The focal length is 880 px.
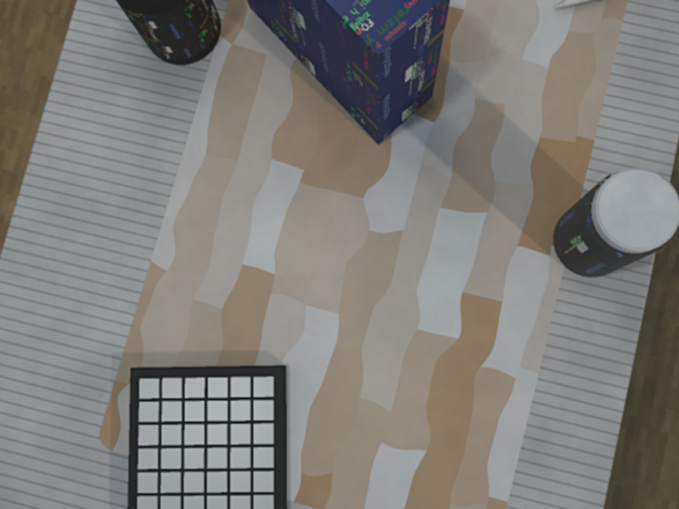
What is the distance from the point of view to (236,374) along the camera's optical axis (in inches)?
28.89

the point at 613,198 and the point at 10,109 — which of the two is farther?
the point at 10,109

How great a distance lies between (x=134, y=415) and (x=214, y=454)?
7.5 centimetres

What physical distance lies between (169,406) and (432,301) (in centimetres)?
23.6

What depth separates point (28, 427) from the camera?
0.750 metres

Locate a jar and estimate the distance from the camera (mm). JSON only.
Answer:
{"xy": [617, 222], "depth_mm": 604}

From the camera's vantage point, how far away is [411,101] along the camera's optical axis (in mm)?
728

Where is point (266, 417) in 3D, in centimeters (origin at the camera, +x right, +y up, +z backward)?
(-6.0, -13.4, -72.5)

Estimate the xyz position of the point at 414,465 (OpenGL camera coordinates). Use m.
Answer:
(0.062, -0.174, -0.730)

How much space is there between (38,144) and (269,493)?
1.195ft

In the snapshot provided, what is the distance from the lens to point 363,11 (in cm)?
56.1

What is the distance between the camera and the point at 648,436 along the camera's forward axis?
1630 mm

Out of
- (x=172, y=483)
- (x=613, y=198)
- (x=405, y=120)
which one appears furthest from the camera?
(x=405, y=120)

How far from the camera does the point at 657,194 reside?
60.6 centimetres

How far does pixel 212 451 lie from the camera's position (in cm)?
72.3

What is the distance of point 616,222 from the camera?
60.4 centimetres

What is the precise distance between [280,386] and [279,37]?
304mm

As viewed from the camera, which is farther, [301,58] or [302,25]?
[301,58]
